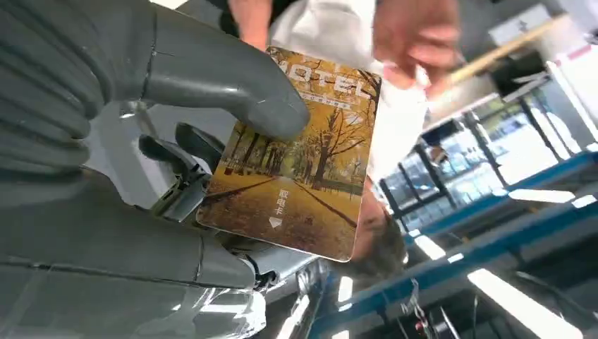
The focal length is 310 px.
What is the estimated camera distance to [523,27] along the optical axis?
2130mm

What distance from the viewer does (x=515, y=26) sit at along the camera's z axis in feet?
7.034
